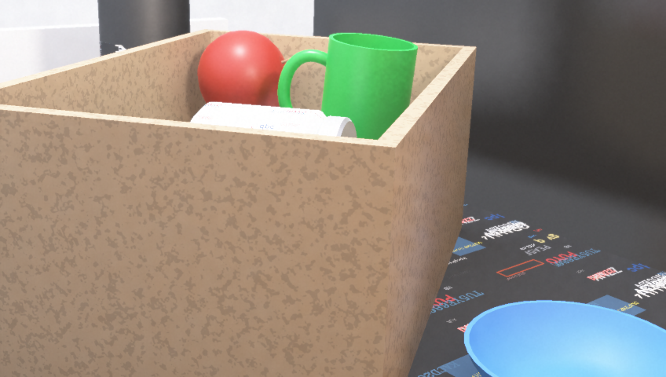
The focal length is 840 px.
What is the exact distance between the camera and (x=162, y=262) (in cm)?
45.0

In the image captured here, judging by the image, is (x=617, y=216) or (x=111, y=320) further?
(x=617, y=216)

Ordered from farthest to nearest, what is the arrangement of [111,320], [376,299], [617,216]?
[617,216]
[111,320]
[376,299]

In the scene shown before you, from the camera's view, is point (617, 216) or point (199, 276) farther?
point (617, 216)

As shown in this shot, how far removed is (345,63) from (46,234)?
0.877 ft

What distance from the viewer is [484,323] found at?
538 mm

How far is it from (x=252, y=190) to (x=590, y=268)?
392 mm

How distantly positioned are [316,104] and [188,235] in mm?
371

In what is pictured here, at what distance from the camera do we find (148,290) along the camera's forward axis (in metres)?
0.458

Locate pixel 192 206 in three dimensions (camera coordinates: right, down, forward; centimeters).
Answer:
(-7.2, 0.9, 43.6)

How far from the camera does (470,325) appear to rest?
1.723 feet

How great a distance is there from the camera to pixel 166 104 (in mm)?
725

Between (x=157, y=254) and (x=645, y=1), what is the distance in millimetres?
565

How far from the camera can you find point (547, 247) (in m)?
0.757

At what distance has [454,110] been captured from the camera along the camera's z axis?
63.0 cm

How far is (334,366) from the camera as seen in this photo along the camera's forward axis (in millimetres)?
441

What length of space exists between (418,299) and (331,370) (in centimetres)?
12.0

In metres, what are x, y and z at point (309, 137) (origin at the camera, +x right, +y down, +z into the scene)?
(-0.011, -0.025, 0.412)

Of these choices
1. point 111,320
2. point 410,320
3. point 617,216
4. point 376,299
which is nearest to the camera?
point 376,299

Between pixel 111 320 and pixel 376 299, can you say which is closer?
pixel 376 299

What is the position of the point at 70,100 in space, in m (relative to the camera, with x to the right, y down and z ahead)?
(-0.180, -0.060, 0.578)

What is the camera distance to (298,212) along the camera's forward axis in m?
0.422

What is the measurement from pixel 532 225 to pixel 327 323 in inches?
22.13
